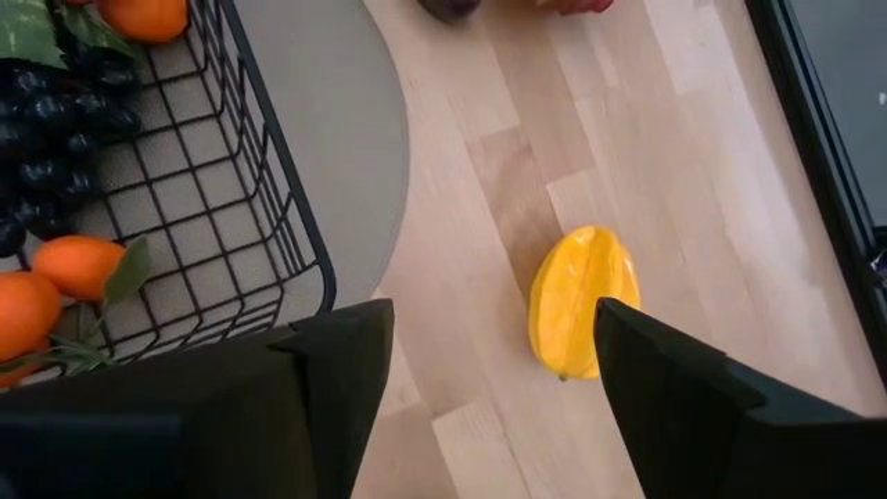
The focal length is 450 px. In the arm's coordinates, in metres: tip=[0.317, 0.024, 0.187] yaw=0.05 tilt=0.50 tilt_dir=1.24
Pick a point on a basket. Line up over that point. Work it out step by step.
Basket: at (204, 193)
Where the gripper would land: (398, 309)
Error right in the picture ≈ -0.122 m
Error up in the picture ≈ 0.072 m
Picture right, in the arm's axes = (cos(yaw), sin(yaw)) = (cos(0.05), sin(0.05)) = (0.999, 0.050)
Picture up, in the arm's axes = (-sin(yaw), cos(yaw)) = (-0.050, 0.999)
Move = error right * picture right + error up * picture up = -0.122 * (0.999, 0.050) + 0.072 * (-0.050, 0.999) = (-0.125, 0.066) m
Goal = tip + move = (0.317, 0.024) + (-0.125, 0.066) = (0.192, 0.090) m
Distance to move = sqrt((-0.125)^2 + 0.066^2) = 0.141 m
Lined up before the move (within 0.02 m)? 0.141 >= 0.02, so no
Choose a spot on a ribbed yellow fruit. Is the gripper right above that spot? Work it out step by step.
Ribbed yellow fruit: at (586, 272)
Where the gripper would land: (398, 309)
Error right in the picture ≈ 0.114 m
Error up in the picture ≈ 0.024 m
Picture right, in the arm's axes = (cos(yaw), sin(yaw)) = (cos(0.05), sin(0.05)) = (0.999, 0.050)
Picture up, in the arm's axes = (-sin(yaw), cos(yaw)) = (-0.050, 0.999)
Move = error right * picture right + error up * picture up = 0.114 * (0.999, 0.050) + 0.024 * (-0.050, 0.999) = (0.113, 0.030) m
Goal = tip + move = (0.317, 0.024) + (0.113, 0.030) = (0.430, 0.054) m
Distance to move = sqrt(0.113^2 + 0.030^2) = 0.117 m
Lined up (within 0.02 m)? 0.117 >= 0.02, so no
